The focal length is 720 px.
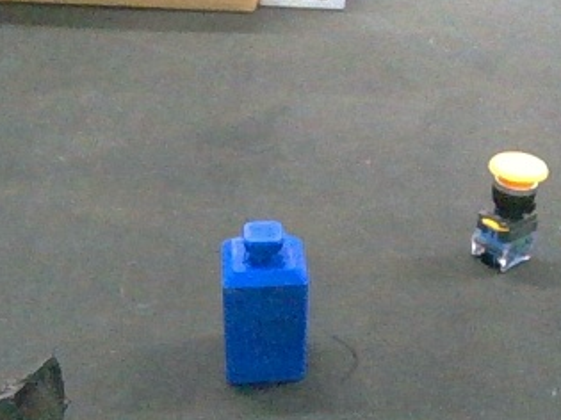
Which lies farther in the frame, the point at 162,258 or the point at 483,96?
the point at 483,96

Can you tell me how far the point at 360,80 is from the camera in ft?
2.92

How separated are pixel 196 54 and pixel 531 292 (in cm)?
61.5

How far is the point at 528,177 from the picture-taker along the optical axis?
483 mm

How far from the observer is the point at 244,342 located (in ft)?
1.30

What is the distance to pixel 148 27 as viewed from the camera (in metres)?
1.08

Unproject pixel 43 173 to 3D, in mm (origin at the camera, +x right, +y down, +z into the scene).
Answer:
(-212, -32, 655)

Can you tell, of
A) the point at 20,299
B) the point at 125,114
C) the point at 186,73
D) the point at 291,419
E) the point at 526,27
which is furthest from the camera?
the point at 526,27

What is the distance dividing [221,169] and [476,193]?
0.23m

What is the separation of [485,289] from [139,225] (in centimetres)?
26.9

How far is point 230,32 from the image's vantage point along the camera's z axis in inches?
41.69

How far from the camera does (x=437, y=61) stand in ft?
3.19

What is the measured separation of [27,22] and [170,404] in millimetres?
853

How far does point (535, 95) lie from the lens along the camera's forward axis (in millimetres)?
865

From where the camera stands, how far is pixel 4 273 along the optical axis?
20.21 inches

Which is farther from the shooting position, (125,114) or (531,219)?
(125,114)

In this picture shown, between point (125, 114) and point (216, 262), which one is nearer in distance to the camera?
point (216, 262)

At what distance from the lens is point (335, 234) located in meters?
0.56

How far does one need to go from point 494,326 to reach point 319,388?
12.9 centimetres

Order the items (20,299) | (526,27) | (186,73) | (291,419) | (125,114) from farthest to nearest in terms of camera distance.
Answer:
(526,27) > (186,73) > (125,114) > (20,299) > (291,419)

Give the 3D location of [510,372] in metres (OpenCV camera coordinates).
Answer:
(0.137, 0.098, 0.424)

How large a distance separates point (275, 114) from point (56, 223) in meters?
0.30

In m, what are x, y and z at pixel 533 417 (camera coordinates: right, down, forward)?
(0.141, 0.116, 0.393)
